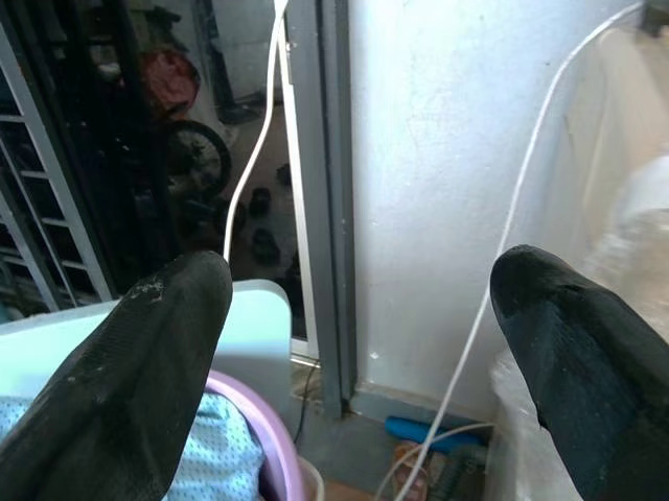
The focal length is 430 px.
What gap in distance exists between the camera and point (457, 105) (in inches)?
25.26

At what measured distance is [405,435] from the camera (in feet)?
3.228

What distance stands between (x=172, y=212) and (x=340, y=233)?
21.16 inches

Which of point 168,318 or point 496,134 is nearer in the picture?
point 168,318

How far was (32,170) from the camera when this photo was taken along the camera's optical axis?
1.000m

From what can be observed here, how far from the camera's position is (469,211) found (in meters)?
0.722

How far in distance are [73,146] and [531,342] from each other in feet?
3.914

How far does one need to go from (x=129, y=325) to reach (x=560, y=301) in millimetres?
73

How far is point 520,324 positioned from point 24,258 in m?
1.394

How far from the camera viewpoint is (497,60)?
0.591m

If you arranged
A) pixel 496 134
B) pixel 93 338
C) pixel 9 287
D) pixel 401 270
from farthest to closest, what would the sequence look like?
pixel 9 287
pixel 401 270
pixel 496 134
pixel 93 338

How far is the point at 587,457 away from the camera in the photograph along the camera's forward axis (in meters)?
0.069

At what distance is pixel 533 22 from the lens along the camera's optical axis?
1.809 feet

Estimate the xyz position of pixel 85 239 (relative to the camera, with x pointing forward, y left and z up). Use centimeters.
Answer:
(108.4, 65.7, 2.6)

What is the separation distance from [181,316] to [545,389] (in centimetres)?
6.9

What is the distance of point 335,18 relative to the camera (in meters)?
0.622

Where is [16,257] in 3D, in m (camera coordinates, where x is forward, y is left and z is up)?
(1.179, 0.911, -0.022)

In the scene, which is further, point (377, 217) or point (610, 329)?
point (377, 217)

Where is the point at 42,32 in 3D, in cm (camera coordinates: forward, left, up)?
(91.7, 65.0, 47.4)

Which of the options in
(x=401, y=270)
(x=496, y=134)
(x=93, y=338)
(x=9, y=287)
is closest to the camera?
(x=93, y=338)

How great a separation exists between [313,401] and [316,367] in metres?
0.107

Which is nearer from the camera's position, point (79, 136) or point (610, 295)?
point (610, 295)

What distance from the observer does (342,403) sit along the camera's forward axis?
1.057 m
